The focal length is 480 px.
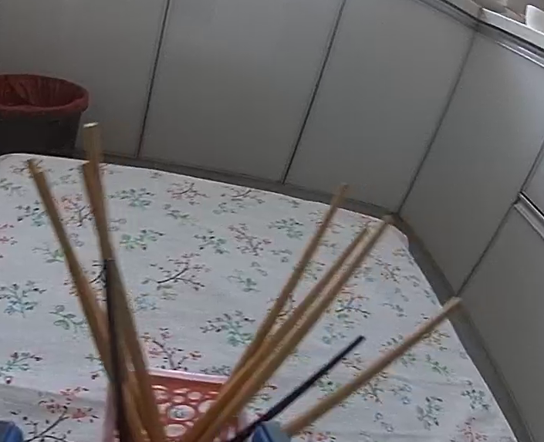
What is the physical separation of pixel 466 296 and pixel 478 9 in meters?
0.769

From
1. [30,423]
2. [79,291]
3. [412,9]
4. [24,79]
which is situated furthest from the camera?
[412,9]

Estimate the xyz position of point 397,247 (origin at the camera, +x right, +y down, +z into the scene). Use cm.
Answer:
(19.2, 3.3, 70.9)

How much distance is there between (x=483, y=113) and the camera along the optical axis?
3.822 ft

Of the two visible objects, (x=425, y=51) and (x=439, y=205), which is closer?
(x=425, y=51)

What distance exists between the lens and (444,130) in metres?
1.319

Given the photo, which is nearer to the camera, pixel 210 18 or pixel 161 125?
pixel 210 18

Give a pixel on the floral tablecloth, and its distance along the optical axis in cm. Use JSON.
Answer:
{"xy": [234, 258], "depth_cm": 53.1}

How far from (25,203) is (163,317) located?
0.217 m

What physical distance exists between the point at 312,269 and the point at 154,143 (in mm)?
736

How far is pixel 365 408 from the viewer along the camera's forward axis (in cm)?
41.7

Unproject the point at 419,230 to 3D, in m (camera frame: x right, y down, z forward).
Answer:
(0.445, 0.012, 1.381)

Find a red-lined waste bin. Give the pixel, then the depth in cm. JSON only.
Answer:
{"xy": [25, 108], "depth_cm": 75.2}

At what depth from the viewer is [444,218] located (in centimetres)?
128.1

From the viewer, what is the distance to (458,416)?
45.5 centimetres

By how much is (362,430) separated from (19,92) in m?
0.954

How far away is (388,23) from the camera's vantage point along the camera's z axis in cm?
113.6

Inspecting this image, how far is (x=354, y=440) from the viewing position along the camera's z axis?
0.382m

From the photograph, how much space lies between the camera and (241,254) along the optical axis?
54.2 centimetres
